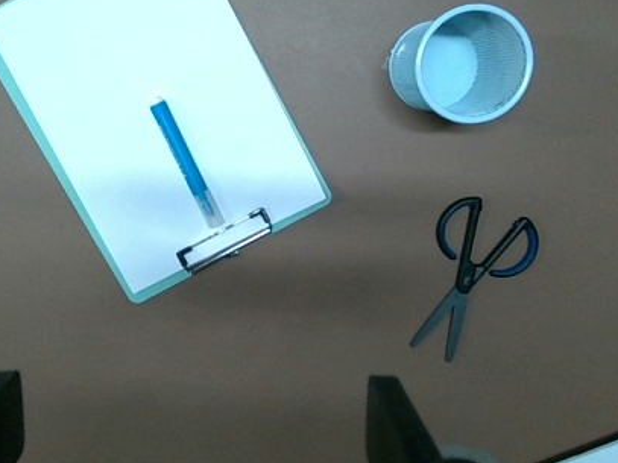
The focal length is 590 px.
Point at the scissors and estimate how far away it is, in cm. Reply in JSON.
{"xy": [469, 272], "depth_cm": 56.0}
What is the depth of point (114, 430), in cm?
59.7
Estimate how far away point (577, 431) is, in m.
0.58
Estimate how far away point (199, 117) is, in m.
0.55
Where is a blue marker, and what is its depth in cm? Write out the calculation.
Position in the image: (163, 114)
Endpoints: (156, 103), (218, 227)
Span in pixels = √((218 - 156)² + (227 - 103)²) = 139 px
Actual span ≈ 13.0 cm
Depth = focal length × actual span / span in pixels = 590 × 13.0 / 139 = 55.2 cm
